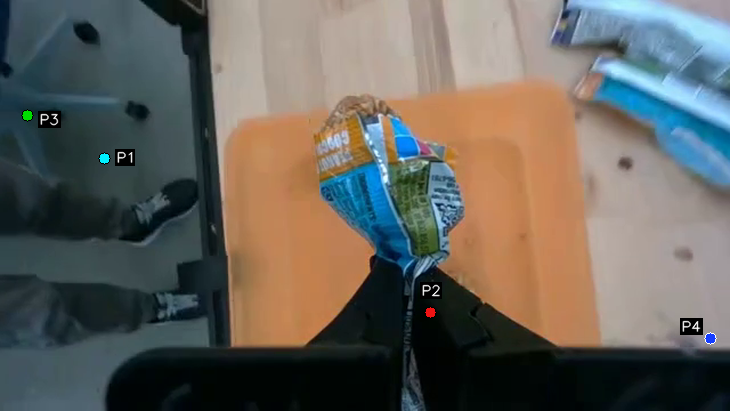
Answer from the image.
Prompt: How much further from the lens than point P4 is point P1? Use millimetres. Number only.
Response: 1083

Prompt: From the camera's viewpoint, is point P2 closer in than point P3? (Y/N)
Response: Y

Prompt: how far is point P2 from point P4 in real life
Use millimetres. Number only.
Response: 241

